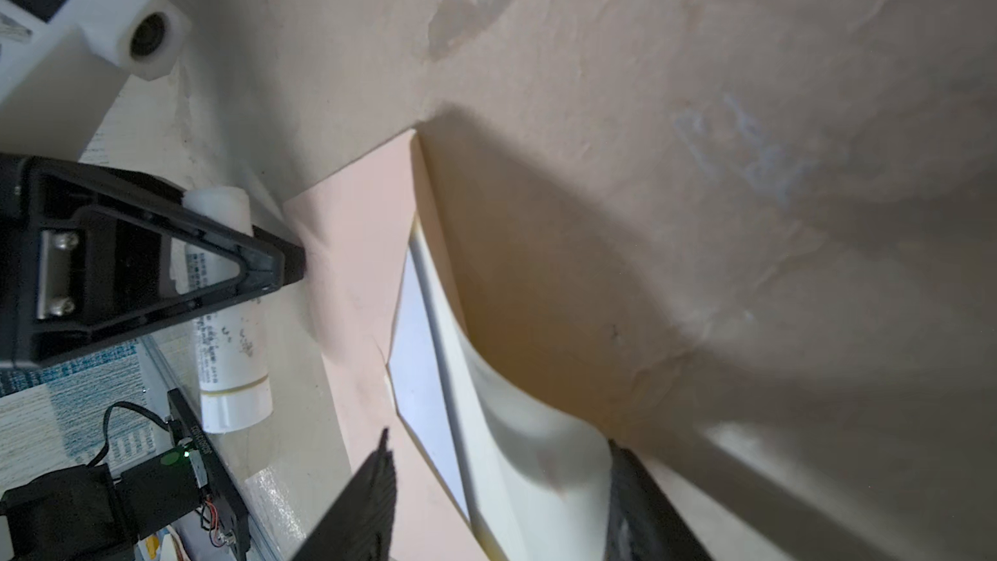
**Question:** How deep is the white letter at (425, 373) relative to the fingertips, in the gripper's pointing direction?
**Answer:** around 5.5cm

**Question:** How much does the wrist need to advance for the fingertips to be even with the printed label at (231, 344)?
**Answer:** around 7.5cm

**Question:** aim check on the white letter at (425, 373), tolerance 2cm
**Answer:** no

**Question:** Should the hand be moved left or right to match up with the printed label at (231, 344)?
**Answer:** left

